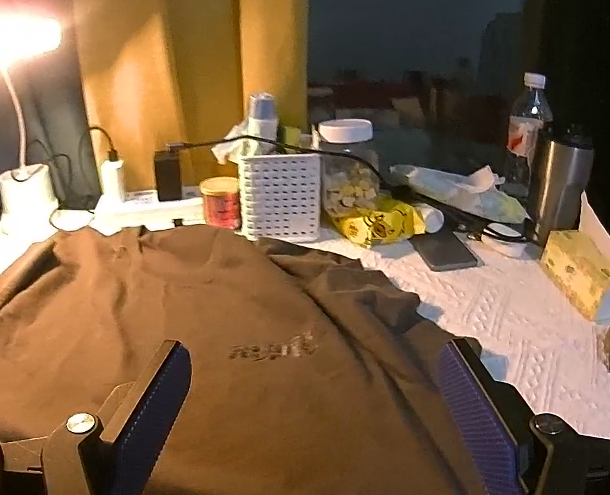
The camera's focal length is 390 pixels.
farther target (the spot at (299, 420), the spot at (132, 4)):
the spot at (132, 4)
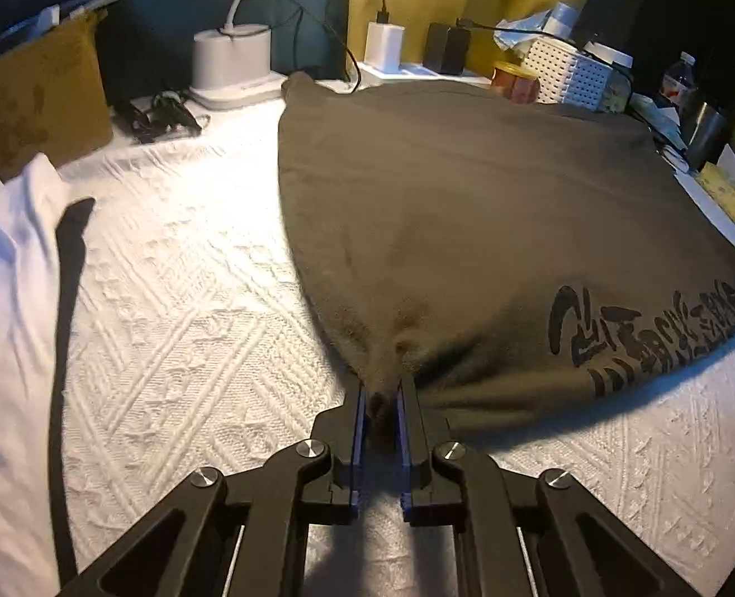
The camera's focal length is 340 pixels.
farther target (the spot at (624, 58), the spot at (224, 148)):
the spot at (624, 58)
